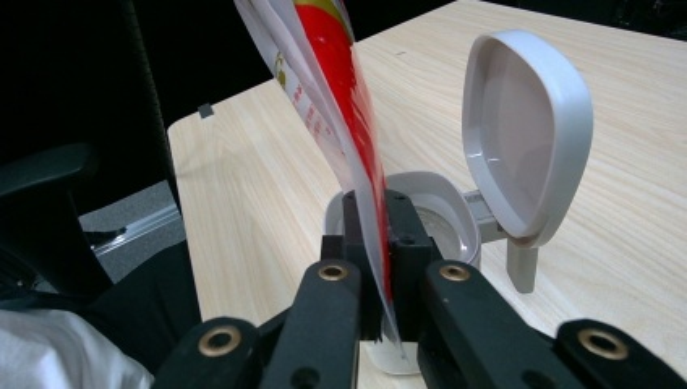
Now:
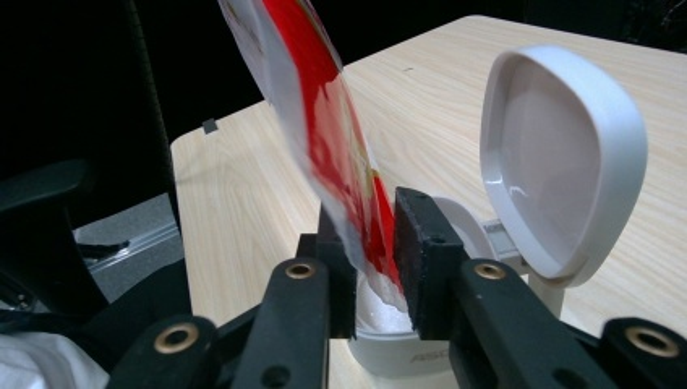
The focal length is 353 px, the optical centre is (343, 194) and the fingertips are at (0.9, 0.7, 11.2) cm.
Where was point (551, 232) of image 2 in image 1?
[522, 199]
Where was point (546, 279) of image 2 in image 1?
[517, 239]
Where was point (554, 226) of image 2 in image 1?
[525, 193]
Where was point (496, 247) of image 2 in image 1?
[475, 214]
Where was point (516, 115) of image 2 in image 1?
[493, 95]
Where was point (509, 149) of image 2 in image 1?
[488, 126]
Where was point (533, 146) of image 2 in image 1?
[508, 123]
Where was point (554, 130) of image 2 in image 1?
[524, 108]
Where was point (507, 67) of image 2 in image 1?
[484, 50]
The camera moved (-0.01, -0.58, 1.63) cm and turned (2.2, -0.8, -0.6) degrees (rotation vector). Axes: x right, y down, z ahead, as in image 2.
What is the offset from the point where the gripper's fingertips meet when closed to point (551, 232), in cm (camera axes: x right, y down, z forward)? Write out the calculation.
In image 1: (522, 199)
Lens distortion: small
With the camera's turn undone = (522, 199) rotated by (-2.2, 0.8, 0.6) degrees = (528, 215)
Shift in x = 528 - 551 = -23 px
Pixels from centre = 528 - 343 = 185 px
Depth = (focal length · move right - pixels from centre · move ahead) / shift = (353 · (-0.01) - 185 · 1.63) / (-23) = (-3.53 - 301.55) / (-23) = -305.08 / (-23) = 13.3 cm
Right of the camera = (x - centre x) · depth / focal length = (551 - 343) · 13.3 / 353 = 7.8 cm
Down from the camera = (y - centre y) · depth / focal length = (232 - 194) · 13.3 / 353 = 1.4 cm
From the fingertips = (right, down, depth) - fingertips = (7.8, 1.4, 13.3) - (0.9, 0.7, 11.2) = (6.9, 0.7, 2.1) cm
Between the fingers? no
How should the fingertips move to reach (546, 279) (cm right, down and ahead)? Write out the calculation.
In image 1: (517, 239)
Lens distortion: small
With the camera's turn undone = (517, 239) rotated by (-2.2, 0.8, 0.6) degrees = (524, 255)
Shift in y = 255 - 279 = -24 px
Pixels from centre = 255 - 194 = 61 px
Depth = (focal length · move down - pixels from centre · move ahead) / shift = (353 · (-0.58) - 61 · 1.63) / (-24) = (-204.74 - 99.43) / (-24) = -304.17 / (-24) = 12.7 cm
Right of the camera = (x - centre x) · depth / focal length = (546 - 343) · 12.7 / 353 = 7.3 cm
Down from the camera = (y - centre y) · depth / focal length = (279 - 194) · 12.7 / 353 = 3.1 cm
From the fingertips = (right, down, depth) - fingertips = (7.3, 3.1, 12.7) - (0.9, 0.7, 11.2) = (6.4, 2.4, 1.5) cm
Between the fingers? no
